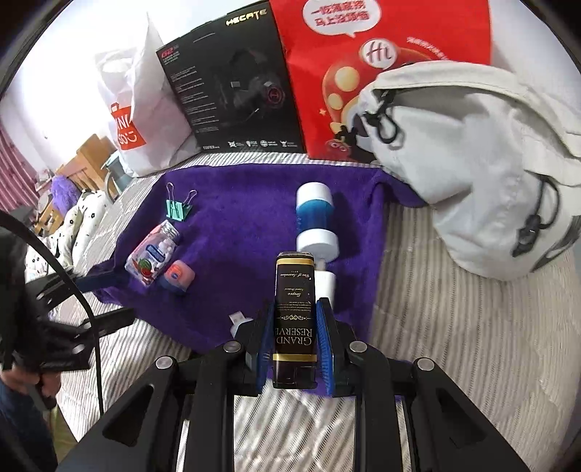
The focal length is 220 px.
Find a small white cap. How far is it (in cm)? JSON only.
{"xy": [317, 241], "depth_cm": 17.9}
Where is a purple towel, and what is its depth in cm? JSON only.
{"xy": [236, 228], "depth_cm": 25.2}
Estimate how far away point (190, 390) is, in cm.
6.2
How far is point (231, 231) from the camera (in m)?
0.25
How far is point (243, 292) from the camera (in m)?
0.21
